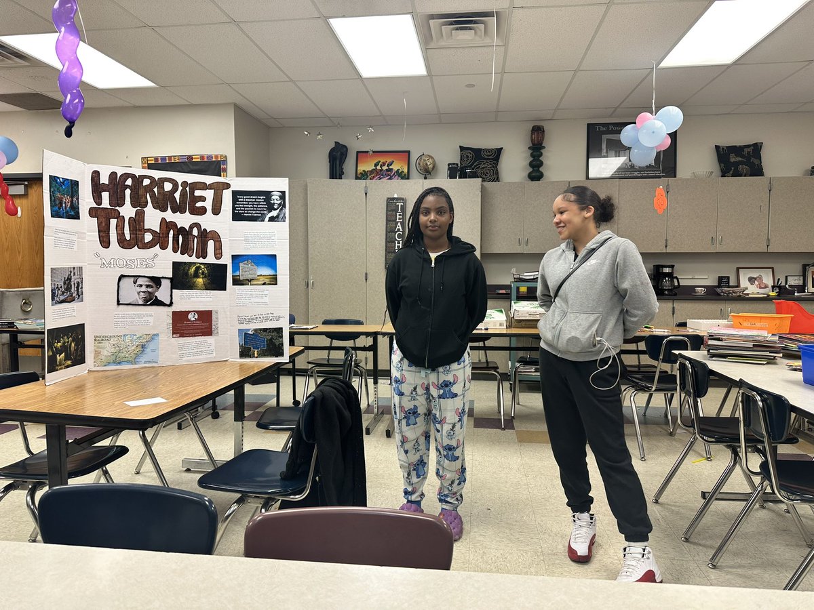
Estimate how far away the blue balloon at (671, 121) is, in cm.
448.4
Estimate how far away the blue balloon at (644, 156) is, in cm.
497.7
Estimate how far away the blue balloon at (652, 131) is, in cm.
445.7
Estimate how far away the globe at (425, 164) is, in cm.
672.7
